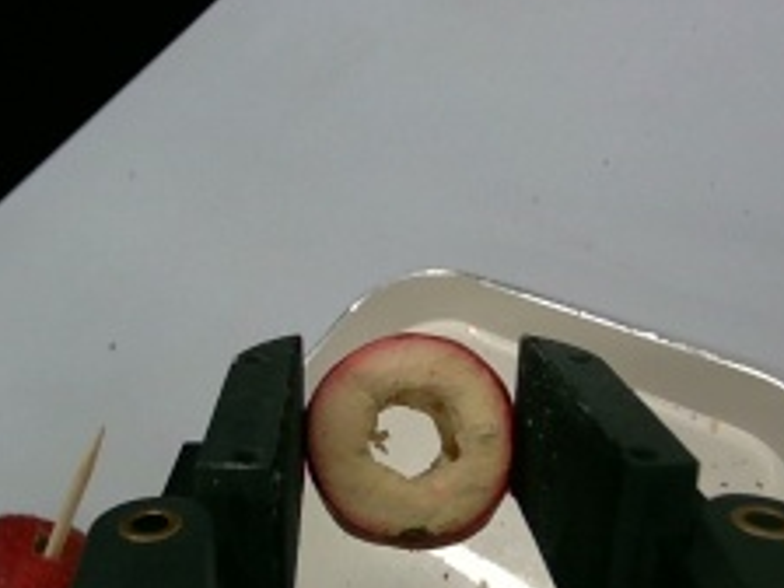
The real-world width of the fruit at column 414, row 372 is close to 2.2 centimetres.
